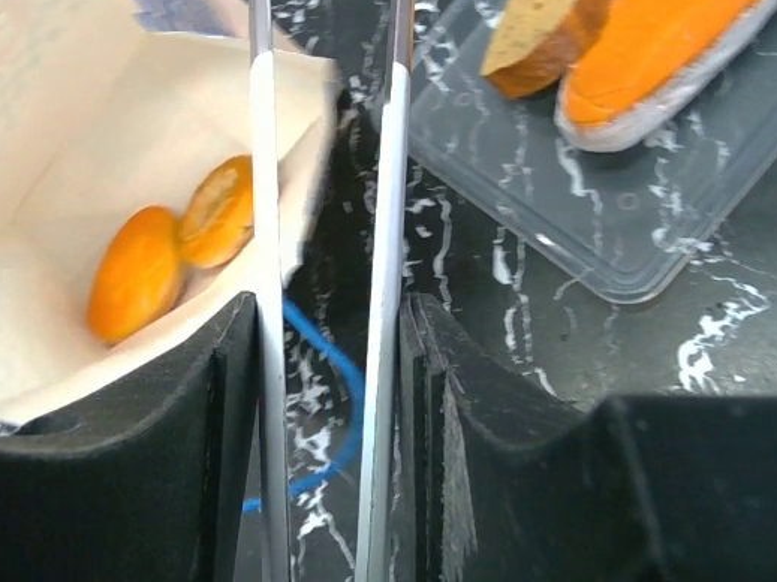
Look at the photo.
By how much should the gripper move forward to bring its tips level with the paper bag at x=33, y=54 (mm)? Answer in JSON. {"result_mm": 197}
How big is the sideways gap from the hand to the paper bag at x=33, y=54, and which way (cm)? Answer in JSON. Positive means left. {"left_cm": 16}
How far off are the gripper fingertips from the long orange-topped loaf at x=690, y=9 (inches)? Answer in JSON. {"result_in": 13}
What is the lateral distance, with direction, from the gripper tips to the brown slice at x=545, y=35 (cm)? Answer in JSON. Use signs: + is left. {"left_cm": -12}
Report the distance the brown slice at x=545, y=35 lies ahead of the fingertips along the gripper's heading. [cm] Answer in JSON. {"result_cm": 26}
